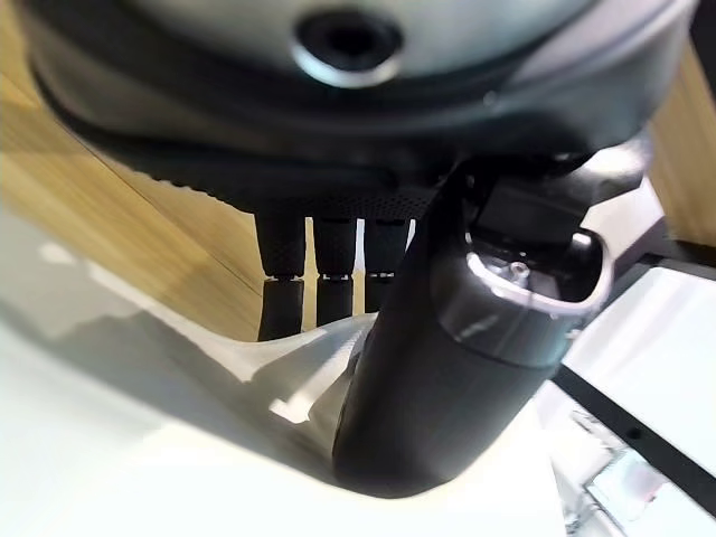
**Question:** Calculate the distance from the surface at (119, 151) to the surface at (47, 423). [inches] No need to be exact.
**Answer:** 5 in

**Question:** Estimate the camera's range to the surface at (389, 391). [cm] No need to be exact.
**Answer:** 7 cm

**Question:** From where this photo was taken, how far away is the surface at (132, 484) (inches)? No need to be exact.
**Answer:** 4 in

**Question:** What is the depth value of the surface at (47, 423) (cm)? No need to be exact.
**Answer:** 12 cm

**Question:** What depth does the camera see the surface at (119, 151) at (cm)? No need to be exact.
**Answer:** 6 cm

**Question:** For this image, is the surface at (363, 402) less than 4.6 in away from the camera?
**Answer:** Yes

